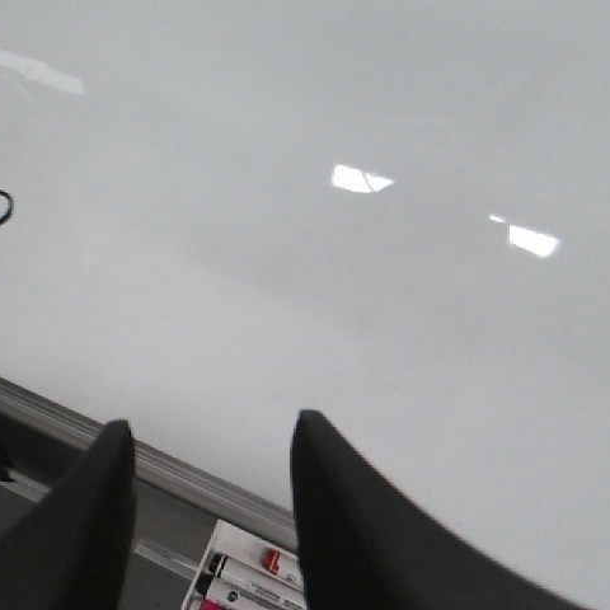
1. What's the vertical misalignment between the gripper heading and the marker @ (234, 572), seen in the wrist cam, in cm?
down: 27.3 centimeters
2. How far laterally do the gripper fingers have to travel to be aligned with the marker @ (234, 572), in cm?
right: 1.6 centimeters
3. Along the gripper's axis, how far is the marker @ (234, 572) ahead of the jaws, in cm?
24.9 centimeters
